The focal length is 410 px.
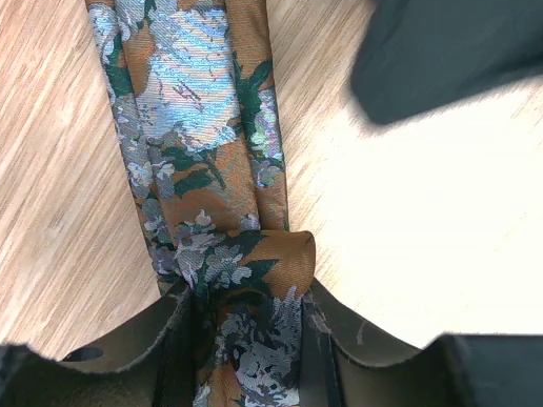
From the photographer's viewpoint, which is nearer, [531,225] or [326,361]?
[326,361]

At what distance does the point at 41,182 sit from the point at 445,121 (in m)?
0.14

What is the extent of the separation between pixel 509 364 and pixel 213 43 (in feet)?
0.38

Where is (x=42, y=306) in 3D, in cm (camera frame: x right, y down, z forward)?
(-8.8, 3.9, 15.3)

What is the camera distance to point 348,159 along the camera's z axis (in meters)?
0.15

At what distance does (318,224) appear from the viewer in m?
0.15

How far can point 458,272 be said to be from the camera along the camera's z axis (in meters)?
0.15

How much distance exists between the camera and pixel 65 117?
14.2 cm

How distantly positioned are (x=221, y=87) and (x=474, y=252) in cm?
10.8

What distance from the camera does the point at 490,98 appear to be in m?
0.14

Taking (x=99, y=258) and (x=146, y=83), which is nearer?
(x=146, y=83)

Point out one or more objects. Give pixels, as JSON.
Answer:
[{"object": "tie", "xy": [195, 104]}]

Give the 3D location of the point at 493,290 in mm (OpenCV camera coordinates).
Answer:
(83, 33, 155)

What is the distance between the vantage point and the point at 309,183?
14.7cm

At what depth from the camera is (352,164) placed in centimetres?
14.7

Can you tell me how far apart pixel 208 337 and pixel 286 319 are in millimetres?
24

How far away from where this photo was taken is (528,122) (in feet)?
0.48

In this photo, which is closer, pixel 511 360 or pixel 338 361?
pixel 511 360
